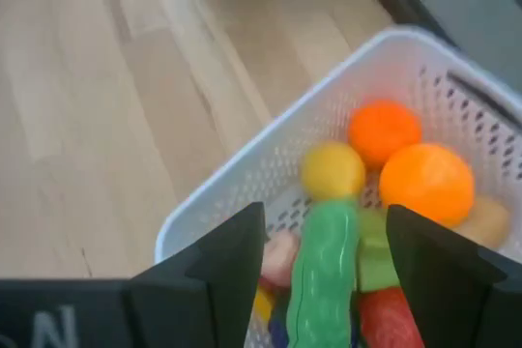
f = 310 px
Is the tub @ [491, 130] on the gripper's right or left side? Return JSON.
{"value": "right"}
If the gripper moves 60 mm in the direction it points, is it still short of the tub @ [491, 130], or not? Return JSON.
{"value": true}
